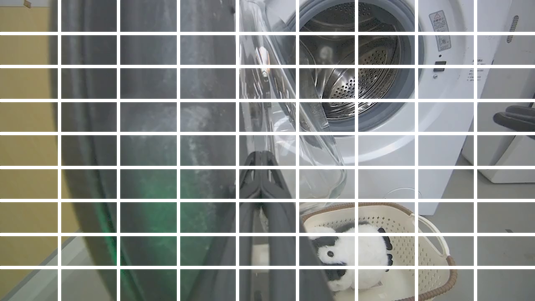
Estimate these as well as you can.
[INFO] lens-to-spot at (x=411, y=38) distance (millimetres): 413
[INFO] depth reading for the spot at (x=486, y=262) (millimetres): 501
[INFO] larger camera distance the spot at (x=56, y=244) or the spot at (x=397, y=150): spot at (x=56, y=244)
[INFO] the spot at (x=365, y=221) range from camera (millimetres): 556
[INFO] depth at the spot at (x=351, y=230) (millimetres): 500
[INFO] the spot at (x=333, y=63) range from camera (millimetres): 803
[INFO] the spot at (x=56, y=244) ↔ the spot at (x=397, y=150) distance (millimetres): 1062
